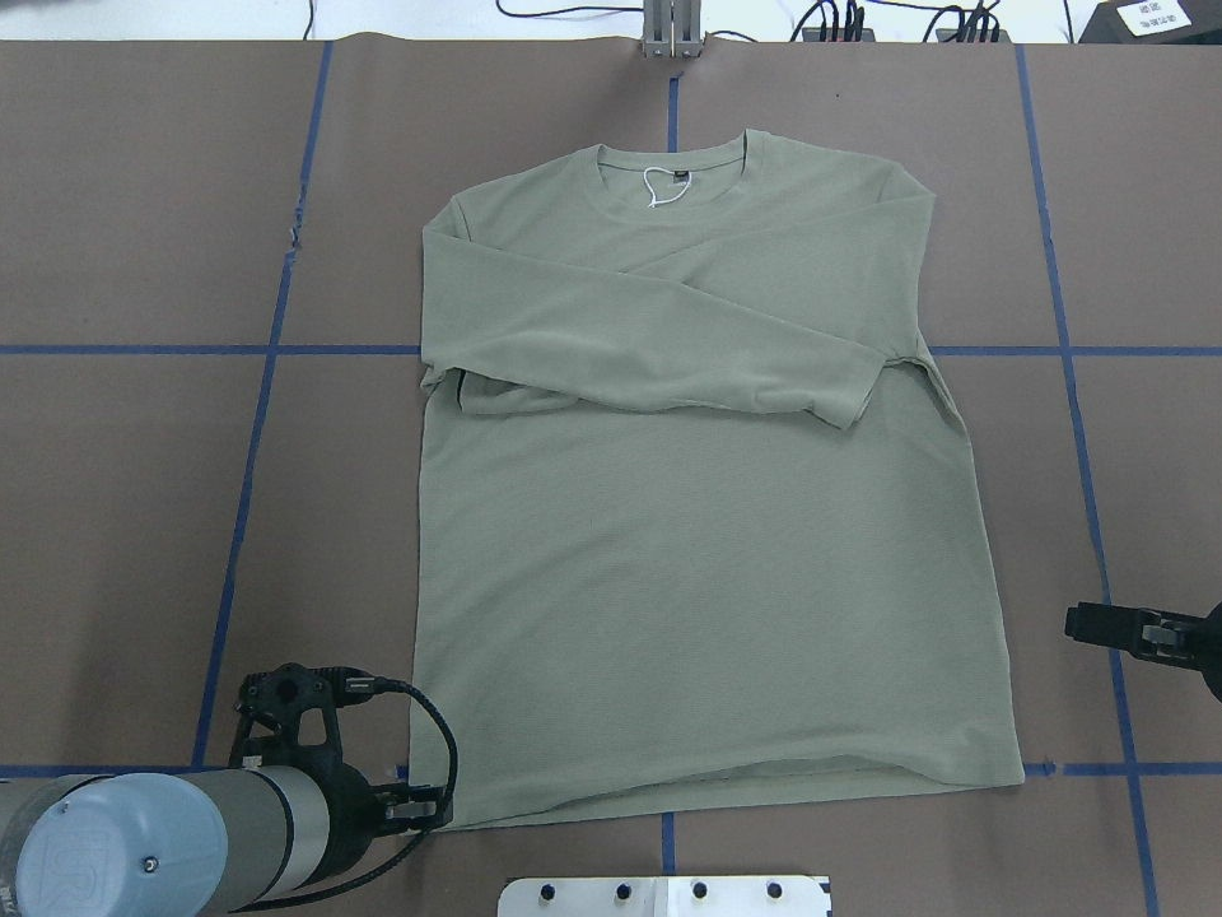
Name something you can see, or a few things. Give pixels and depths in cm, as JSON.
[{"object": "black power adapter", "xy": [1111, 21], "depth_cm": 111.5}, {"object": "aluminium frame post", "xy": [671, 27], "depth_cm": 99.0}]
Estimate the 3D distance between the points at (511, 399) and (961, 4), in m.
0.835
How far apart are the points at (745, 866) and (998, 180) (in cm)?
74.7
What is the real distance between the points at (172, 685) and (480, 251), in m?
0.498
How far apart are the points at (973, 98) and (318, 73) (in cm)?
75.2
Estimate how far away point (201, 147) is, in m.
0.982
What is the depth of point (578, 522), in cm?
83.1
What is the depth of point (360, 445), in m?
0.859
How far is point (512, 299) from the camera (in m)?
0.915
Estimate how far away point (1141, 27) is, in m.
1.100
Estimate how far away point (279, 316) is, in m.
0.902
